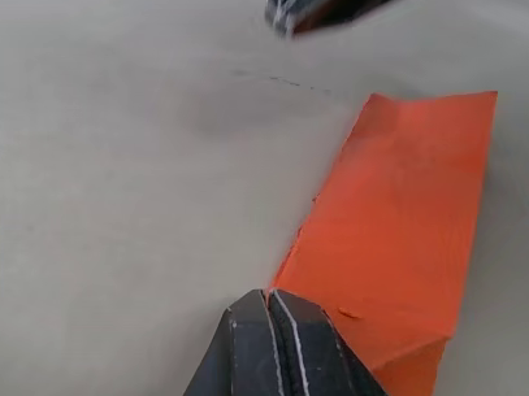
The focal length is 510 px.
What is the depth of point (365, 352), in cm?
9.6
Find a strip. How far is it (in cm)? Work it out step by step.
Position in the image: (397, 223)
Edges: (305, 220), (466, 270)
Apparent span = sqrt((466 - 305)^2 + (270 - 220)^2) = 169 px
True span ≈ 3.7 cm
Depth = focal length * true span / apparent span = 510 * 3.7 / 169 = 11.2 cm
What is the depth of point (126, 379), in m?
0.094
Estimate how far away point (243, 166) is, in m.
0.133
